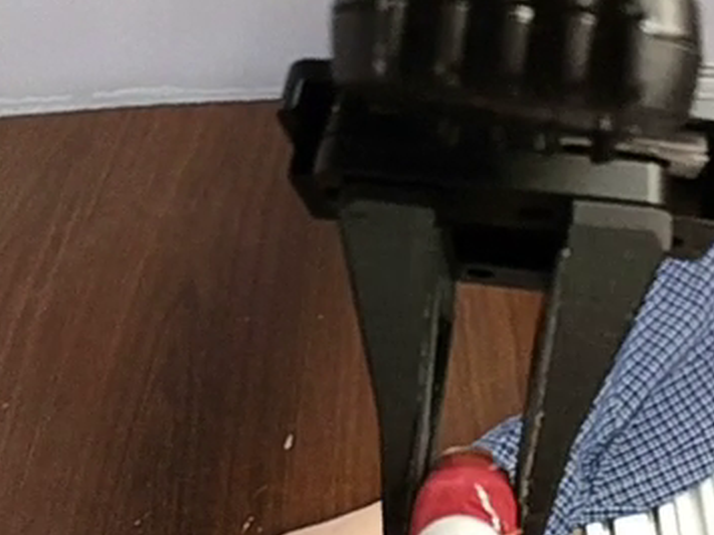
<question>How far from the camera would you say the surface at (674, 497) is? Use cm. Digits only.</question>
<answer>37.2</answer>
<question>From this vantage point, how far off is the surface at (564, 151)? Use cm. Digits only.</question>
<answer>12.6</answer>
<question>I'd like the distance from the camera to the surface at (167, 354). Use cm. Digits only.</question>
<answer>48.2</answer>
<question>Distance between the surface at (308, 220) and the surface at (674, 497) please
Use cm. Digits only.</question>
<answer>34.9</answer>
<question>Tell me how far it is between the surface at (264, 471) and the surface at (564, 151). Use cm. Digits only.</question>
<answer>34.5</answer>
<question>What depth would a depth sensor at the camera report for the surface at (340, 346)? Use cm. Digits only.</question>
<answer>47.5</answer>
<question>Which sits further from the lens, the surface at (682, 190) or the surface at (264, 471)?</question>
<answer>surface at (264, 471)</answer>
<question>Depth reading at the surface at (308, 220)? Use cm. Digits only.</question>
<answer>55.5</answer>
